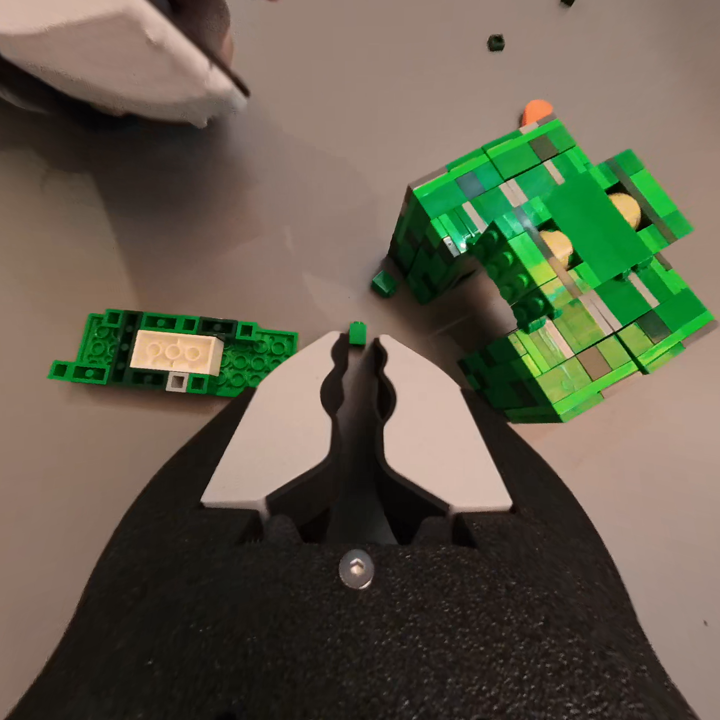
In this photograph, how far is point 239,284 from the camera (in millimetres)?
151

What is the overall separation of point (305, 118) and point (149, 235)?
10.6 cm

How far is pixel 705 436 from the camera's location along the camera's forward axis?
143 mm

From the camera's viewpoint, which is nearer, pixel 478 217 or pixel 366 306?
pixel 478 217

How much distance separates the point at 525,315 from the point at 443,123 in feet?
0.468

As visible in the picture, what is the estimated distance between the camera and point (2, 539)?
0.126m

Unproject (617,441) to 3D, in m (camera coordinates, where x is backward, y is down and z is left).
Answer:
(-0.142, 0.038, -0.121)

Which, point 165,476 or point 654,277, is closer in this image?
point 165,476

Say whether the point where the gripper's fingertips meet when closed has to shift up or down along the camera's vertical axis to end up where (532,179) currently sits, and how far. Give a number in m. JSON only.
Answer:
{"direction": "up", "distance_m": 0.056}

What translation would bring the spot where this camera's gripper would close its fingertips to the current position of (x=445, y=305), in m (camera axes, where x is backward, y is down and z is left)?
(-0.009, -0.018, -0.042)

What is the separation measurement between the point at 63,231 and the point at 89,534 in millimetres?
145

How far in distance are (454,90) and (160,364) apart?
0.215m

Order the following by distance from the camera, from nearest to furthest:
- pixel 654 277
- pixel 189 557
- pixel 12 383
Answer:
pixel 189 557 < pixel 654 277 < pixel 12 383

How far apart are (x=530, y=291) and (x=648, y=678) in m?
0.081

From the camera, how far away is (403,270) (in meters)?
0.150

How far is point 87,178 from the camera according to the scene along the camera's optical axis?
0.519 ft

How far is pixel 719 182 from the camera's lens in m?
0.169

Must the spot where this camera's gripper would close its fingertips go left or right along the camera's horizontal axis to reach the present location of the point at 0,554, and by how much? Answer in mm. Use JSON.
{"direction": "left", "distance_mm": 149}

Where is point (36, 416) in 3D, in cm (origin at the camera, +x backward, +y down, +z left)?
(-13.6, 2.5, 14.6)

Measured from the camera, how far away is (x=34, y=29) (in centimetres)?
6.2

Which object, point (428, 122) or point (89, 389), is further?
point (428, 122)

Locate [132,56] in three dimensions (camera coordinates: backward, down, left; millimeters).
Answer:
(-62, -62, 46)

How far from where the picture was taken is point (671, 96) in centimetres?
17.9

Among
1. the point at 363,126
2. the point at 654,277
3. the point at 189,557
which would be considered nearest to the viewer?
the point at 189,557

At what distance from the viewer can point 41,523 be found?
5.03 inches

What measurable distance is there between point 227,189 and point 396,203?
9.0cm

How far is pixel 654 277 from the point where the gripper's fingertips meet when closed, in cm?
11.0
